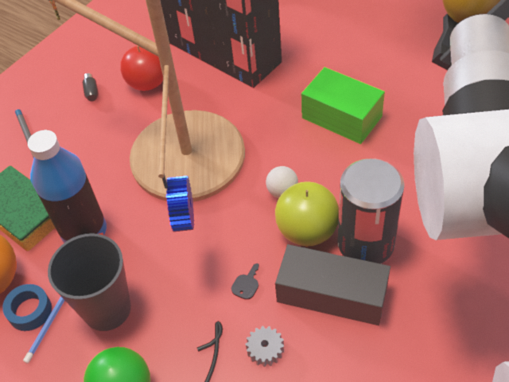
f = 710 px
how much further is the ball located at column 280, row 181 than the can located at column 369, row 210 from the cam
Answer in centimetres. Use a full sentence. The offset in depth of the ball located at column 280, row 181 relative to the can located at column 369, row 210 is 12.9 cm.
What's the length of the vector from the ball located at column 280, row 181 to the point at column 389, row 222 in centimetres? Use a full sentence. The distance from the ball located at column 280, row 181 to the point at column 389, row 222 is 15.9 cm.
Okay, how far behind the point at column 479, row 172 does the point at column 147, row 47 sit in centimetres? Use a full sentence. Subtracting the depth of the point at column 479, row 172 from that of the point at column 147, row 47 gives 24.3 cm.
